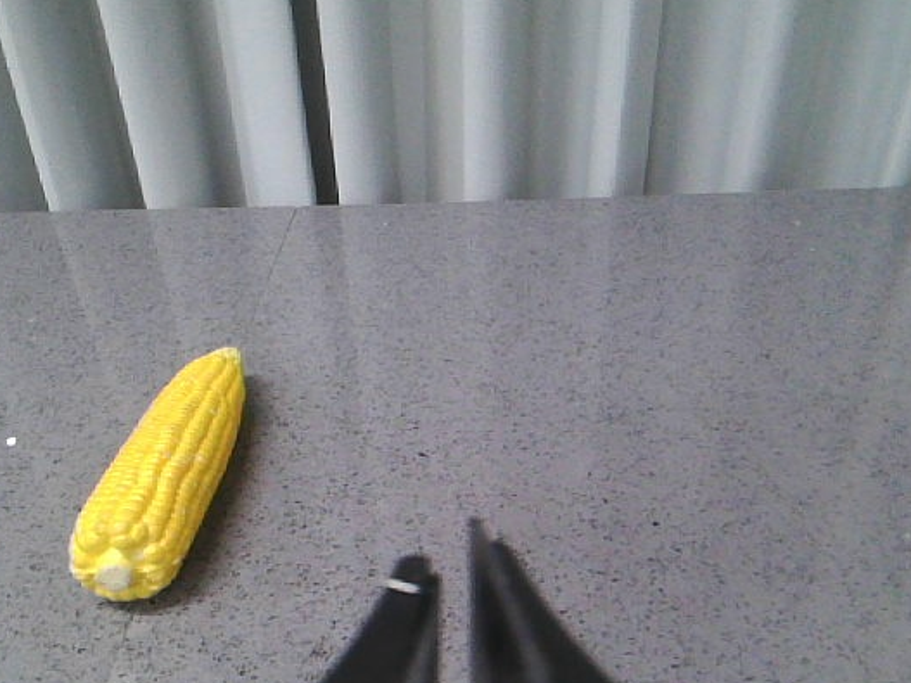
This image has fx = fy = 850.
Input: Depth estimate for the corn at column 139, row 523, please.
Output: Around 35.4 cm.
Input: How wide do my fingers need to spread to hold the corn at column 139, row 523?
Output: roughly 4.5 cm
